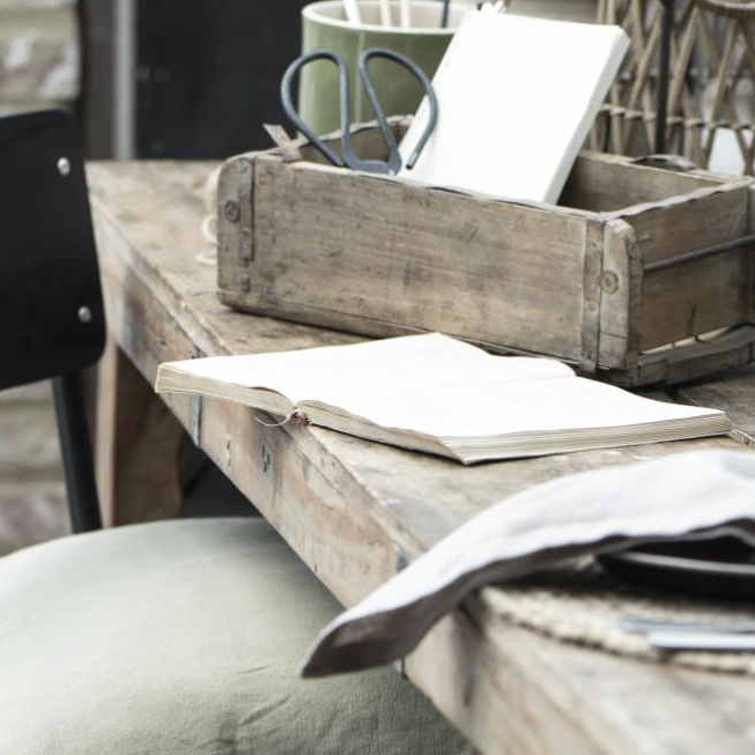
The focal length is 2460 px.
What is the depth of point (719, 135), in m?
1.62
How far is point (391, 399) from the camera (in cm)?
127.9
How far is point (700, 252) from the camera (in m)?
1.38
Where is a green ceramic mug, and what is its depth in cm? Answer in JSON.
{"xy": [380, 71], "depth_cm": 155.3}
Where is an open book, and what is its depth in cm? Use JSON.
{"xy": [443, 399], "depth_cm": 128.3}
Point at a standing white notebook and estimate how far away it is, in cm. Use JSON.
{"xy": [516, 104], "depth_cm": 145.1}
